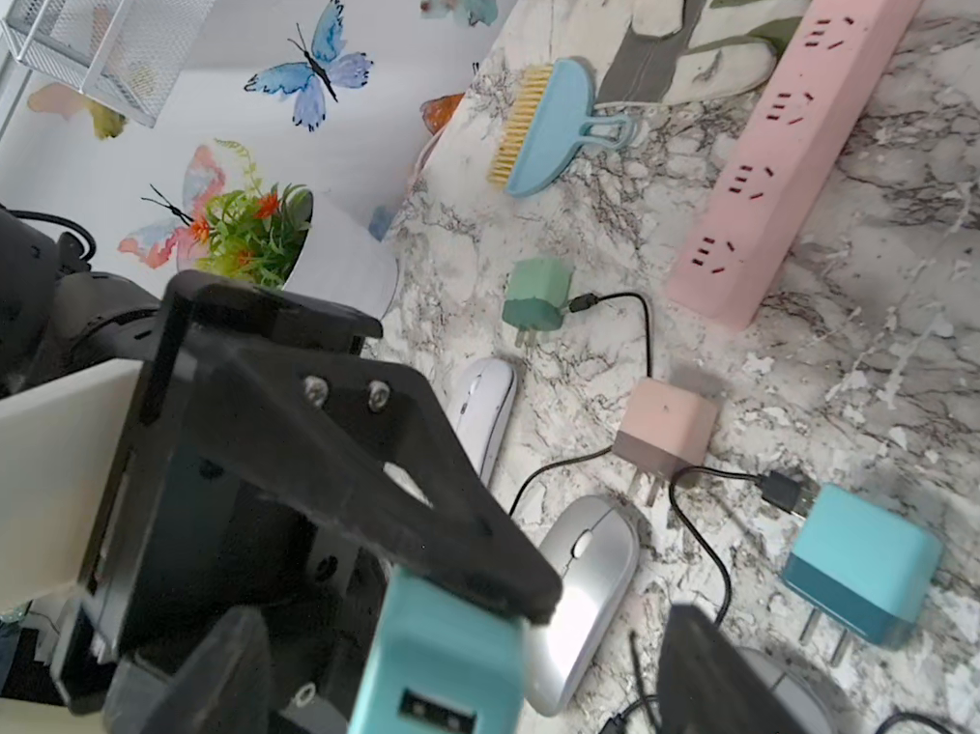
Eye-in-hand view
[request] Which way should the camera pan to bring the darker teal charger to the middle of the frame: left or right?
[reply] Right
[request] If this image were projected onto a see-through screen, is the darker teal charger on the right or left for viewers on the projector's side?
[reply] Right
